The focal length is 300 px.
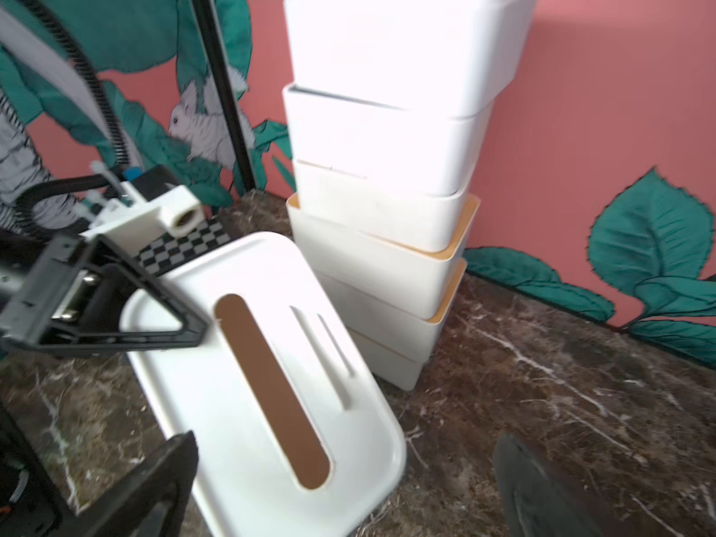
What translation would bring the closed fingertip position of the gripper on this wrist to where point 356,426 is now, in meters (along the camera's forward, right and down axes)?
(0.113, 0.003, 0.050)

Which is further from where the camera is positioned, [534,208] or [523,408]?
[534,208]

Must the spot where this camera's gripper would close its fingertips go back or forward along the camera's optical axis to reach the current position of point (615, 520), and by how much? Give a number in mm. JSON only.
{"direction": "back", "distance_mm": 30}

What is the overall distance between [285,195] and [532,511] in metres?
0.925

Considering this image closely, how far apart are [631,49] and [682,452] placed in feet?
1.708

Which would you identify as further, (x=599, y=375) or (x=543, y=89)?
(x=599, y=375)

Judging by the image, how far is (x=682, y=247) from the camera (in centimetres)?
48.8

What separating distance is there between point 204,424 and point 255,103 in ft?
2.628

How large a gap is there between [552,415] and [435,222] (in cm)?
39.6

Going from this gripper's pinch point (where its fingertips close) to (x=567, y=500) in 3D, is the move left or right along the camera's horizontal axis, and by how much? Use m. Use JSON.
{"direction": "right", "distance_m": 0.050}

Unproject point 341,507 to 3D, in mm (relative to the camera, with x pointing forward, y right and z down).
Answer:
(189, -11, 143)

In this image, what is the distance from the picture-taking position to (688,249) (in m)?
0.486

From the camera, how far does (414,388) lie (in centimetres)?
50.7

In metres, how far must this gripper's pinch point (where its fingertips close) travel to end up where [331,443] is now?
0.121

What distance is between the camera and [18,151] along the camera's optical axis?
1.664 ft

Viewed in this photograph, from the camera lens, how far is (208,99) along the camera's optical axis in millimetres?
779

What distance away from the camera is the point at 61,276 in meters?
0.160

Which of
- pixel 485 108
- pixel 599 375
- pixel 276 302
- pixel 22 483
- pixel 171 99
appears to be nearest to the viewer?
pixel 276 302

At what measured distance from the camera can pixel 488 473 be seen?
0.425 m

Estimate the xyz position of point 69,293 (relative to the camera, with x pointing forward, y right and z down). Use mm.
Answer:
(156, -159, 13)

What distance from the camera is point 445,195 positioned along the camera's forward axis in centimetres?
26.9

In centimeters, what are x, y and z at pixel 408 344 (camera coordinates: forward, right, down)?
(40.1, 6.6, 9.5)

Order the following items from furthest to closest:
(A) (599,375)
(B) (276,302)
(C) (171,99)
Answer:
(C) (171,99) > (A) (599,375) > (B) (276,302)

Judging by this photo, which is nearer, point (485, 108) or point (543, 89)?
point (485, 108)

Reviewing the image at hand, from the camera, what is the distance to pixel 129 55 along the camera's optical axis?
604mm

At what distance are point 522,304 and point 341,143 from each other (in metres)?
0.524

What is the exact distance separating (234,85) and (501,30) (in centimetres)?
79.0
